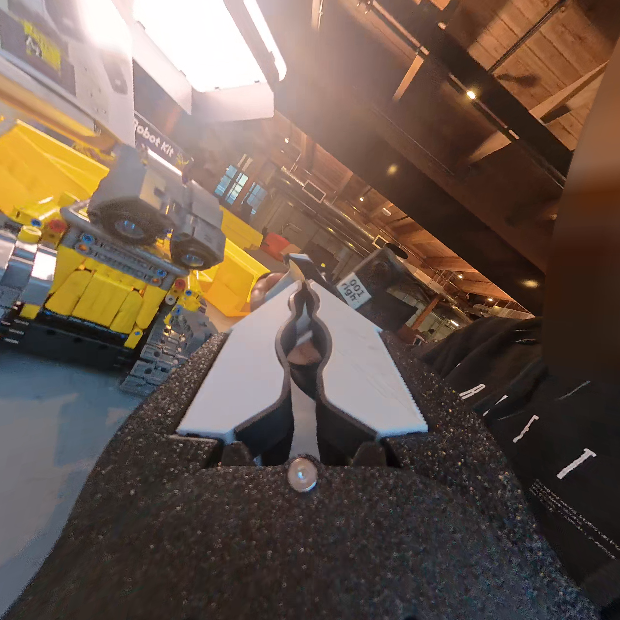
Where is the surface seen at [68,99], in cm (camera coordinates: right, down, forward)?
(-20.8, -18.1, 22.4)

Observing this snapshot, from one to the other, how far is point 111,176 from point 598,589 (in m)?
0.397

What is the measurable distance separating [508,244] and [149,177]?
16.254ft

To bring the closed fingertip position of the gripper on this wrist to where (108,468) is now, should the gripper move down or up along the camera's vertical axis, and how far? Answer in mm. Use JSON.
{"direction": "down", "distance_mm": 49}

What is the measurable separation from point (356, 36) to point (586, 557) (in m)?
4.390

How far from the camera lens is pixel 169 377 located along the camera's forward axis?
0.079 meters

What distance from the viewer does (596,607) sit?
158 mm

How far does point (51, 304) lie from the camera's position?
0.185 m

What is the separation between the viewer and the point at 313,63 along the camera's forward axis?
11.059ft

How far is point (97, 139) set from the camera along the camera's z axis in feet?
0.939

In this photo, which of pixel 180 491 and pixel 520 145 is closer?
pixel 180 491

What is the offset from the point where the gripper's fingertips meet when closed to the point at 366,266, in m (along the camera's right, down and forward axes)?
(0.069, -0.039, 0.164)

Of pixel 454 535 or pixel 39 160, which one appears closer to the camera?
pixel 454 535

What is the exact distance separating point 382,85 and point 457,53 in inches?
53.01

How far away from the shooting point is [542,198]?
3.443 metres

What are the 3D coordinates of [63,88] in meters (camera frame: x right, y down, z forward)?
(-0.207, -0.186, 0.218)

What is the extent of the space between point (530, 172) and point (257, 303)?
14.423ft

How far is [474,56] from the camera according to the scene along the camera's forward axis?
8.247ft

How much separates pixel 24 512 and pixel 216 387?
0.145m

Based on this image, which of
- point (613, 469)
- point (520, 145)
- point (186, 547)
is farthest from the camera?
point (520, 145)

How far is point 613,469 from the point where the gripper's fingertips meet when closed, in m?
0.261

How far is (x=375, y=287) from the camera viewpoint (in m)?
0.315

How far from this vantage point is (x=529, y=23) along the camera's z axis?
6.807 ft

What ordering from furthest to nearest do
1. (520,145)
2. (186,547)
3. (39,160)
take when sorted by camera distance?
(520,145)
(39,160)
(186,547)

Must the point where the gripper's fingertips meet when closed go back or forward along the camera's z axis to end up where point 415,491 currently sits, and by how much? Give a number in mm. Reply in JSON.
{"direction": "back", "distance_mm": 103}

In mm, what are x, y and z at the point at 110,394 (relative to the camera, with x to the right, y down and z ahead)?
(-161, 69, 211)

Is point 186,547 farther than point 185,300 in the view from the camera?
No
